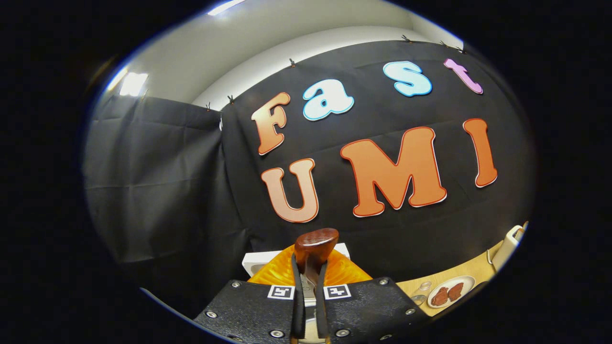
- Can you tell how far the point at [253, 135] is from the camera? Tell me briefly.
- Roughly 78.1 cm from the viewpoint.
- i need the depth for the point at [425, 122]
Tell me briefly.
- The camera is 41.4 cm from the point at [425, 122].
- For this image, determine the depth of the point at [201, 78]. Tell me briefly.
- Roughly 86.4 cm from the viewpoint.
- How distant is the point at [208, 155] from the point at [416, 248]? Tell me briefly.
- I get 119.6 cm.
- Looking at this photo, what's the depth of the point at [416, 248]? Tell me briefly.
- That's 42.7 cm.
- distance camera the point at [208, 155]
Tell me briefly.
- 78.3 cm, roughly.
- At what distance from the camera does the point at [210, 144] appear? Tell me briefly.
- Roughly 81.1 cm.
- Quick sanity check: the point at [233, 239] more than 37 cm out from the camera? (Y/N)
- Y
